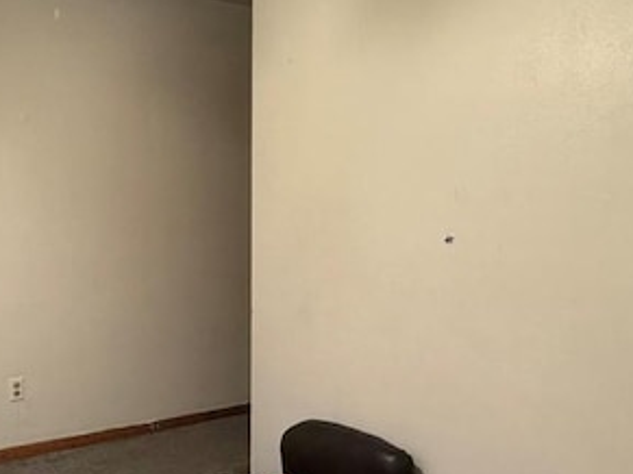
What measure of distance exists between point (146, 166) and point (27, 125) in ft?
2.36

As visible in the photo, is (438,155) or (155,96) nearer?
(438,155)

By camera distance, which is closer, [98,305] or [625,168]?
[625,168]

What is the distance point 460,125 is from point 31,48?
2.25 m

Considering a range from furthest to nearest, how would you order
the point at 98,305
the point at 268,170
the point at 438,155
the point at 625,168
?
the point at 98,305, the point at 268,170, the point at 438,155, the point at 625,168

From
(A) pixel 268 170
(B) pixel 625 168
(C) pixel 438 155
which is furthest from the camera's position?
(A) pixel 268 170

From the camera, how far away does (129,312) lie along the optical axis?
3823mm

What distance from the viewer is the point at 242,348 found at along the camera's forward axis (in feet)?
14.4

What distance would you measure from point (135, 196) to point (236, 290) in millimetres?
915

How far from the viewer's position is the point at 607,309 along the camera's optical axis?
1.97 metres

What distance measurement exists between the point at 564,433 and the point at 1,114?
9.21ft

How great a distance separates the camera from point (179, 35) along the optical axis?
3967mm

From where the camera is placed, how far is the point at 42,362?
347 cm

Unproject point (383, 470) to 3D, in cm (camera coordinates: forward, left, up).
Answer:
(236, -21, -79)

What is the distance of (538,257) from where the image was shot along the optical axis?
6.91 ft

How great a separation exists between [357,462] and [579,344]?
2.79 feet

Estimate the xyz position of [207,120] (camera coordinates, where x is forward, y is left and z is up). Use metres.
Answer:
(4.13, 0.67, 0.69)

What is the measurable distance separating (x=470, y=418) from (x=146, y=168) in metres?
2.35

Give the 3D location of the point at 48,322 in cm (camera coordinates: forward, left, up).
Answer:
(349, 143, -46)

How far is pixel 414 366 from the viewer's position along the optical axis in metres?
2.43

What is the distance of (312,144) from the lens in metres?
2.77

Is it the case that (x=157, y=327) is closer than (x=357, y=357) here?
No

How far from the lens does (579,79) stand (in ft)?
6.60
